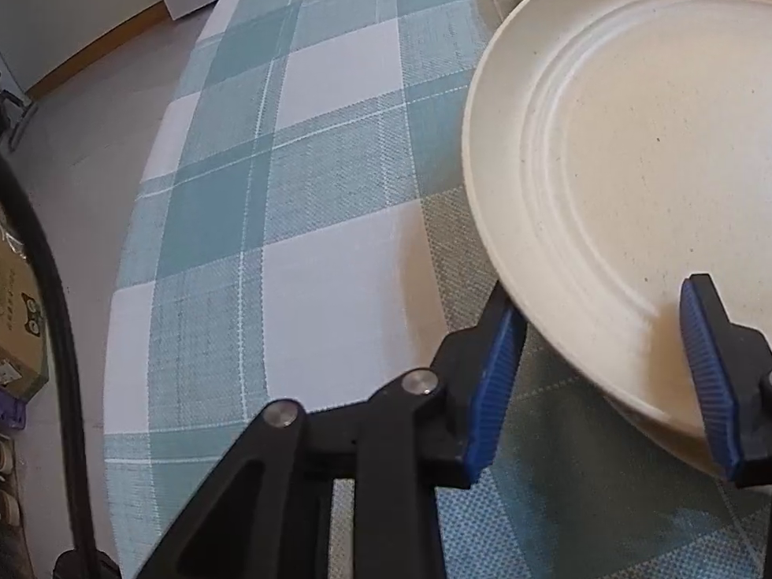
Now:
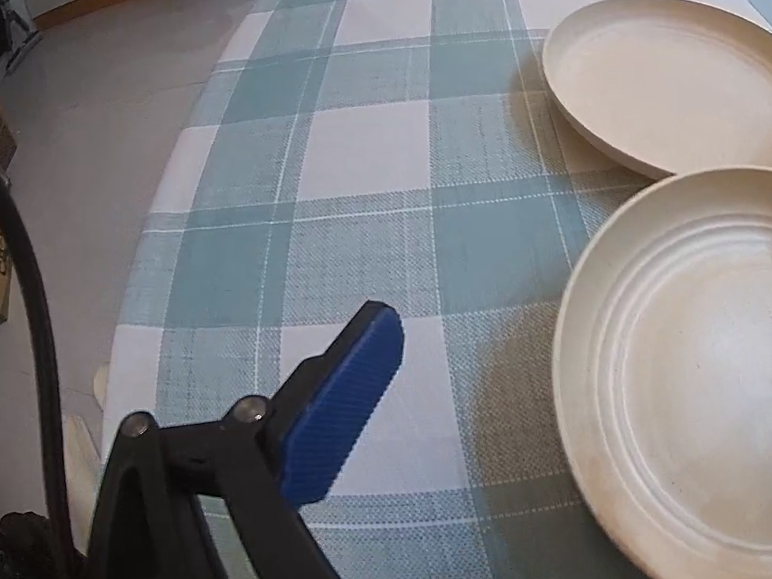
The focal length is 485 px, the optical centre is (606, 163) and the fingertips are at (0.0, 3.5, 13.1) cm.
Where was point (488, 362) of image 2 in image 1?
[470, 235]
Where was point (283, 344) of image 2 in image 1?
[265, 262]
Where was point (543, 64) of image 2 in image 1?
out of view
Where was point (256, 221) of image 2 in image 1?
[238, 159]
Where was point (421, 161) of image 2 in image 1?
[393, 68]
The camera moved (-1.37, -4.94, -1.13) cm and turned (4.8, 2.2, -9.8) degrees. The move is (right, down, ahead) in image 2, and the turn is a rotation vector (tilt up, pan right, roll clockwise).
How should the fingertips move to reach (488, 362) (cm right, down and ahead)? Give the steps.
Same point in image 1: (470, 235)
Lens distortion: too large to triangulate
Estimated depth ≈ 18.1 cm
Right of the camera ≈ -4.8 cm
Down from the camera ≈ 8.1 cm
From the fingertips = (right, down, depth) - fingertips = (-4.8, 8.1, 18.1) - (0.0, 3.5, 13.1) = (-4.8, 4.6, 5.0) cm
If I closed now, would that point be between the fingertips? no
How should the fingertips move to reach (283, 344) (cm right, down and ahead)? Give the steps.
Same point in image 1: (265, 262)
Lens distortion: too large to triangulate
Estimated depth ≈ 16.5 cm
Right of the camera ≈ -14.0 cm
Down from the camera ≈ 7.9 cm
From the fingertips = (right, down, depth) - fingertips = (-14.0, 7.9, 16.5) - (0.0, 3.5, 13.1) = (-14.0, 4.4, 3.4) cm
If I closed now, would that point be between the fingertips? no
